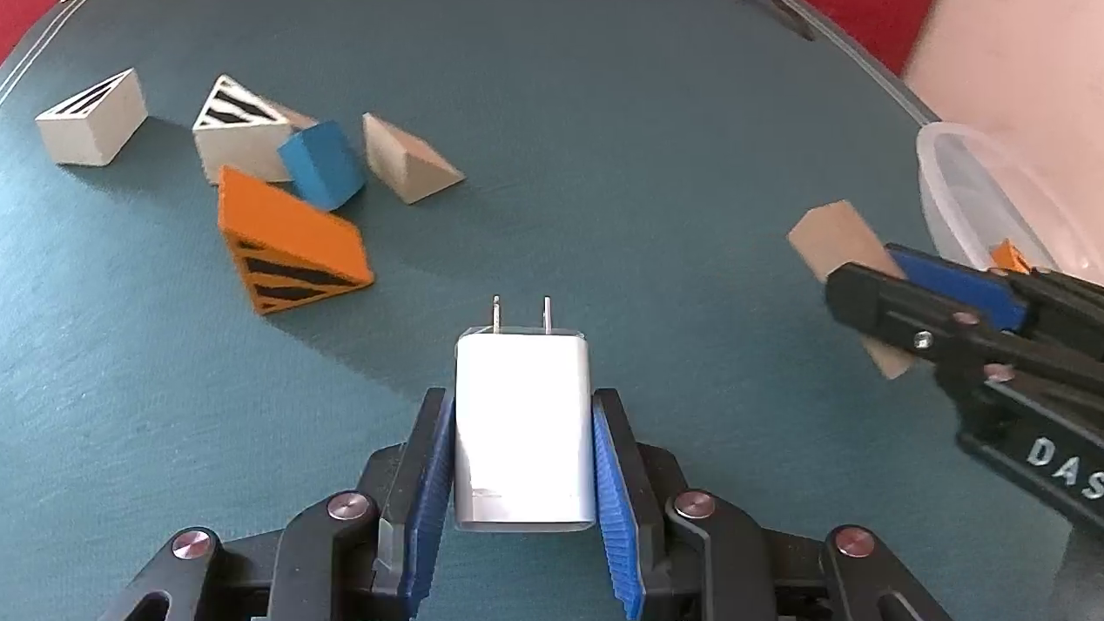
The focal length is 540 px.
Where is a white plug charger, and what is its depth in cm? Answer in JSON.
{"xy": [525, 435], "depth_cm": 10.7}
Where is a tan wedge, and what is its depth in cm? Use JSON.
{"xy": [407, 170], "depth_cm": 19.1}
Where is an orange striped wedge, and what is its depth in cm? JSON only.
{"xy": [290, 244], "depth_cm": 15.2}
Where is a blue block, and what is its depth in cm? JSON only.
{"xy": [320, 165], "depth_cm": 17.9}
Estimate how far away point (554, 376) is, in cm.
11.4
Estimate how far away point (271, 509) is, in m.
0.12
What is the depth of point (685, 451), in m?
0.15
